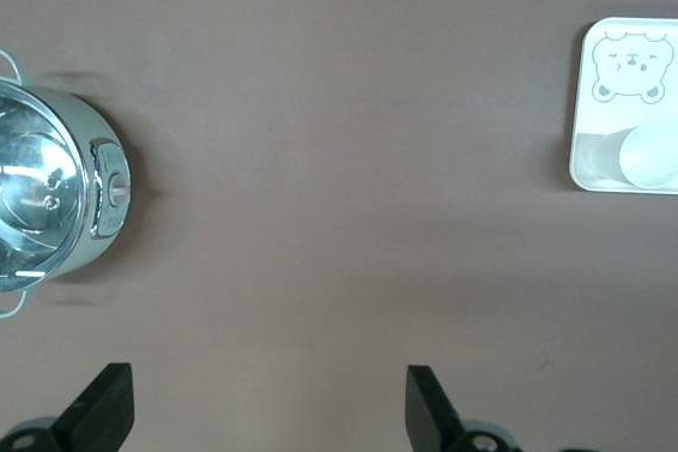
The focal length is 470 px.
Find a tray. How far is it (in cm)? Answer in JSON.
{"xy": [576, 138], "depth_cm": 60.9}
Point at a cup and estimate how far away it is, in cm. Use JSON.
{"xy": [648, 156], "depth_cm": 51.5}
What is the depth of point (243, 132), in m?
0.630
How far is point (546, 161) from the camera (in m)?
0.619
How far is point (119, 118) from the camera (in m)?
0.634
